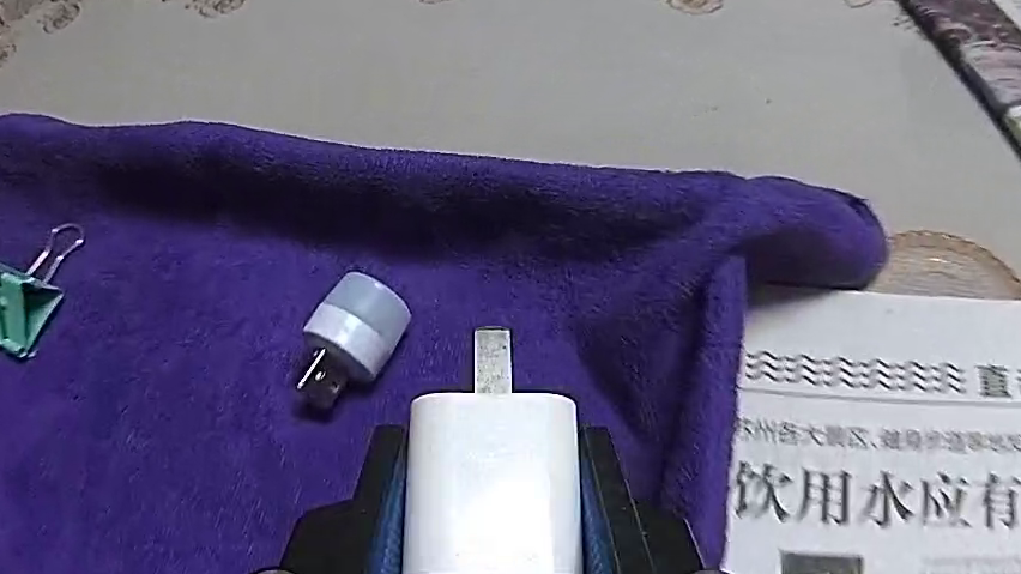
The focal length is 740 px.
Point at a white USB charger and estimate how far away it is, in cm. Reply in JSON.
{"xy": [493, 494], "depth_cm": 9.8}
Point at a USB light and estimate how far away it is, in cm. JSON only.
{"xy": [352, 332], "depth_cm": 17.9}
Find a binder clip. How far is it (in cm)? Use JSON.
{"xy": [7, 296], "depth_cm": 20.4}
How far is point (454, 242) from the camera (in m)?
0.203
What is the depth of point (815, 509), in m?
0.164
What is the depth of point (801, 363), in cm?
18.7
